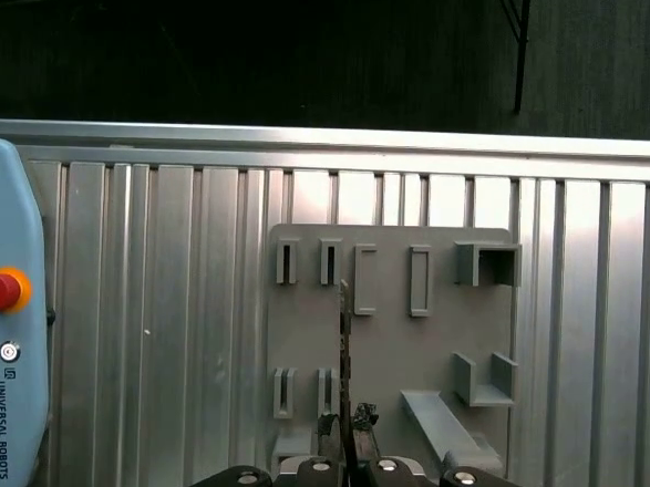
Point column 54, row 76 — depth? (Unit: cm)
116.2 centimetres
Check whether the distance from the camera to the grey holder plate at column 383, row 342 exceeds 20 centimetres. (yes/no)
yes
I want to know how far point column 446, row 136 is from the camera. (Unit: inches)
15.1 inches
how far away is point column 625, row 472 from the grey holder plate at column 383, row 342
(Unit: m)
0.241 metres
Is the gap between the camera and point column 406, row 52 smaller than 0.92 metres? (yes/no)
no
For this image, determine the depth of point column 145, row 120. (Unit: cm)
116.3 centimetres
